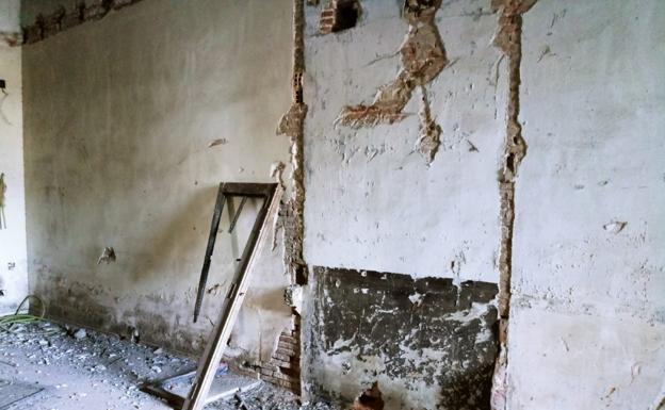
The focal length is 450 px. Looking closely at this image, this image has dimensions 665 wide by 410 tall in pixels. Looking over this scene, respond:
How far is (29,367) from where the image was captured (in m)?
3.03

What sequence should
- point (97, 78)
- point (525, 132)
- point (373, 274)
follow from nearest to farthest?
point (525, 132)
point (373, 274)
point (97, 78)

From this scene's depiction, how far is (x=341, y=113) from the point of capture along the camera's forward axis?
96.7 inches

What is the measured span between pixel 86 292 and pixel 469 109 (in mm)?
3512

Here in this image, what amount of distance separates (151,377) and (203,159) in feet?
4.82

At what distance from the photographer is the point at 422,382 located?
227cm

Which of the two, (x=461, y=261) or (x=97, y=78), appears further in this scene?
(x=97, y=78)

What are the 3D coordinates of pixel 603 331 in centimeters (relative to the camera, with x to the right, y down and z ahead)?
(112, 52, 183)

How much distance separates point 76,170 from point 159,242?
1.23 m

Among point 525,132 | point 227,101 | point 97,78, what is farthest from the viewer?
point 97,78

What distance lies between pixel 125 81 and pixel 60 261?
1.84 metres

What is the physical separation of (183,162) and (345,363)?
1.77 metres

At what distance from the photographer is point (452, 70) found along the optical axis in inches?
83.7

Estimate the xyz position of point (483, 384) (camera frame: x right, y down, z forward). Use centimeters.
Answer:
(71, 85, 211)

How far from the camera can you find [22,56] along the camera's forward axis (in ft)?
13.9

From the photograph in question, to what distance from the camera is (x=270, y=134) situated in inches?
107

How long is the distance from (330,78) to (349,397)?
179 centimetres

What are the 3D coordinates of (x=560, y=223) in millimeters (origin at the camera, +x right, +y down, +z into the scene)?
(972, 77, 1904)

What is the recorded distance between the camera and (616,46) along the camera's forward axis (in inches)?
69.1

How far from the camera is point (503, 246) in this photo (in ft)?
6.71

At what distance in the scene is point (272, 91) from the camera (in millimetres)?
2711

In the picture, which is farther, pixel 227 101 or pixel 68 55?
pixel 68 55
